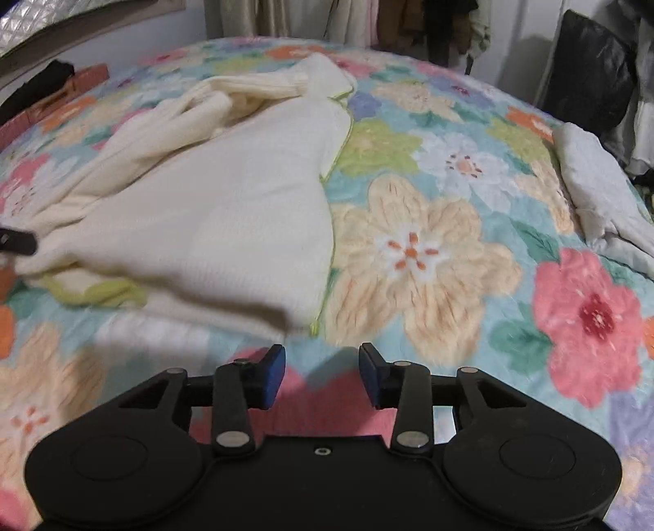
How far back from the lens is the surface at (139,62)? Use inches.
35.4

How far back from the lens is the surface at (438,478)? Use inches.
1.8

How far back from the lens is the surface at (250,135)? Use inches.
8.4

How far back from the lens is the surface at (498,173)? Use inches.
11.8

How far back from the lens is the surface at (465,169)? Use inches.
11.6

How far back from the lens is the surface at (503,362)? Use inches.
6.4

